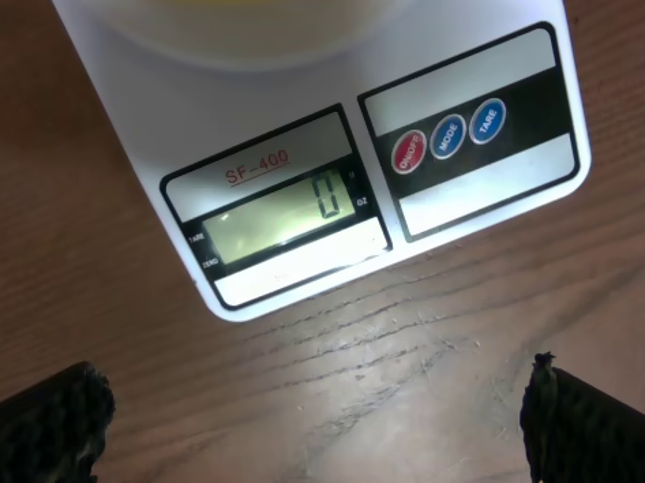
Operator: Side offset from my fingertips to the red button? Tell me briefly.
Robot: I'd say 3.1 cm right.
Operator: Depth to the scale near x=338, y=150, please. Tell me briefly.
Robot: About 15.2 cm.
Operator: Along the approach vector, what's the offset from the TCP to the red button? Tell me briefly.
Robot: 8.0 cm or so.
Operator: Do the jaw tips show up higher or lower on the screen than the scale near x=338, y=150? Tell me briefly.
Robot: In the image, the jaw tips appear lower than the scale near x=338, y=150.
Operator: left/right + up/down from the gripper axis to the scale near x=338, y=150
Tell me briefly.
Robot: Move the gripper 0.7 cm right and 3.2 cm up.
